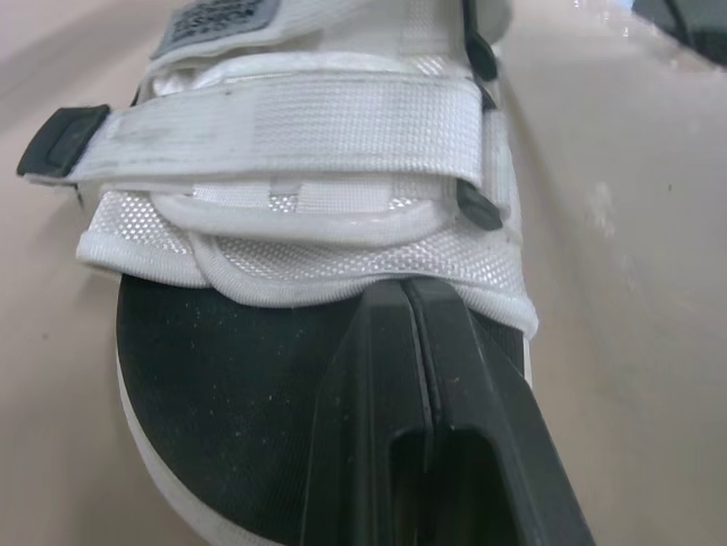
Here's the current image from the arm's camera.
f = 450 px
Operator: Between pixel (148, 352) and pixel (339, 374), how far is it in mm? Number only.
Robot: 50
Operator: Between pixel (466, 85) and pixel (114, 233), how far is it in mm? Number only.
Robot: 89
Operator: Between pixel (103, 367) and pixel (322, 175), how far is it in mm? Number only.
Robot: 65
